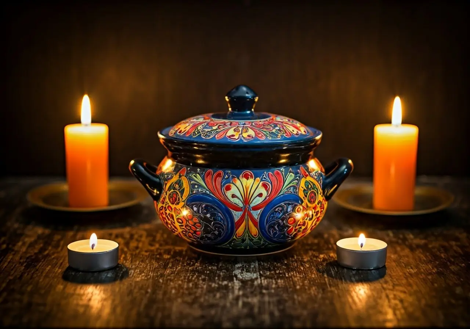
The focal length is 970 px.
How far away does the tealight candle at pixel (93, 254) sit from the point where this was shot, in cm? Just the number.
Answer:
72.8
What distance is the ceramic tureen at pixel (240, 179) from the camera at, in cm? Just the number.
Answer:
73.1
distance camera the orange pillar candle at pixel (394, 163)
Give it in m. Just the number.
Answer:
0.882
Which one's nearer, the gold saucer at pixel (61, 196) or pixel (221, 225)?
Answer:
pixel (221, 225)
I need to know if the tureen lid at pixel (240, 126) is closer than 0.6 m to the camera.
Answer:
No
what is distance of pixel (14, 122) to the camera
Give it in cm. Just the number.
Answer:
106.5
